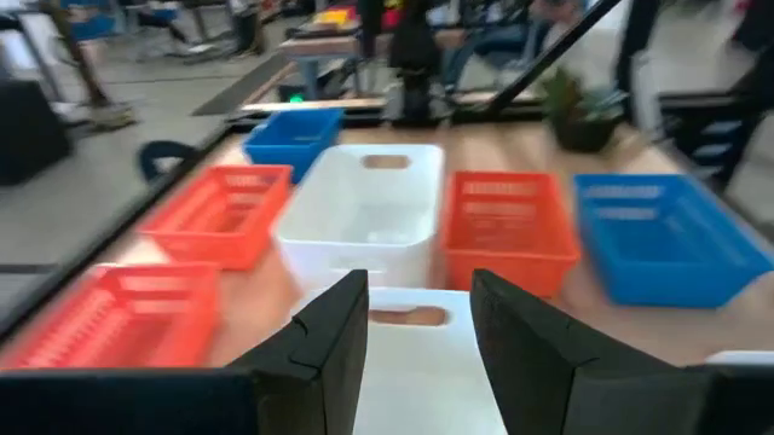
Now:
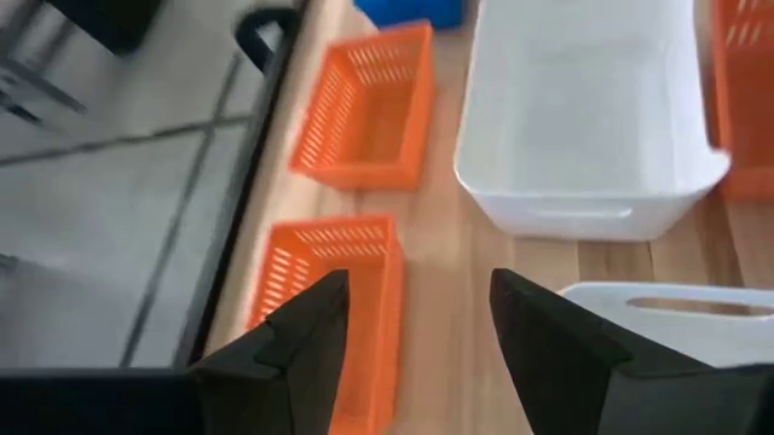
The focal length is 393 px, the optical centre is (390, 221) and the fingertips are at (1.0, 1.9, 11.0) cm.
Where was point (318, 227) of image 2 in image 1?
[146, 272]
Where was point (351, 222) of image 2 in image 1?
[177, 268]
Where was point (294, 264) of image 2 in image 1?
[106, 308]
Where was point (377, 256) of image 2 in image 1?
[191, 306]
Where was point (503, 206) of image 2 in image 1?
[307, 258]
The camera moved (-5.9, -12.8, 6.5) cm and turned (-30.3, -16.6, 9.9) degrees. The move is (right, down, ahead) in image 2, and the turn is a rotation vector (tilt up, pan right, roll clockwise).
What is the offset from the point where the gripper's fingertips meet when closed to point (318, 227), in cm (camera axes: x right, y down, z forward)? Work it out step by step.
Match in image 1: (146, 272)
Lens distortion: small
Without the rotation = (146, 272) rotated by (30.3, 16.6, -9.9) degrees = (270, 92)
Disparity in y = 92 - 227 = -135 px
Pixels from centre = 92 - 221 = -129 px
Depth = (focal length × move down - pixels from centre × move ahead) / disparity = (393 × (-12.8) - (-129) × 6.5) / (-135) = (-5030.4 - (-838.5)) / (-135) = -4191.9 / (-135) = 31.1 cm
Right of the camera = (x - centre x) × depth / focal length = (318 - 390) × 31.1 / 393 = -5.7 cm
Down from the camera = (y - centre y) × depth / focal length = (227 - 221) × 31.1 / 393 = 0.5 cm
From the fingertips = (right, down, depth) - fingertips = (-5.7, 0.5, 31.1) - (1.0, 1.9, 11.0) = (-6.7, -1.4, 20.1) cm
Is that point where the fingertips would close? no
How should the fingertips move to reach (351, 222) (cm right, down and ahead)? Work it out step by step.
Match in image 1: (177, 268)
Lens distortion: small
Without the rotation = (177, 268) rotated by (30.3, 16.6, -9.9) degrees = (294, 83)
Disparity in y = 83 - 222 = -139 px
Pixels from centre = 83 - 221 = -138 px
Depth = (focal length × move down - pixels from centre × move ahead) / disparity = (393 × (-12.8) - (-138) × 6.5) / (-139) = (-5030.4 - (-897)) / (-139) = -4133.4 / (-139) = 29.7 cm
Right of the camera = (x - centre x) × depth / focal length = (351 - 390) × 29.7 / 393 = -2.9 cm
Down from the camera = (y - centre y) × depth / focal length = (222 - 221) × 29.7 / 393 = 0.1 cm
From the fingertips = (right, down, depth) - fingertips = (-2.9, 0.1, 29.7) - (1.0, 1.9, 11.0) = (-3.9, -1.8, 18.7) cm
Is that point where the fingertips would close? no
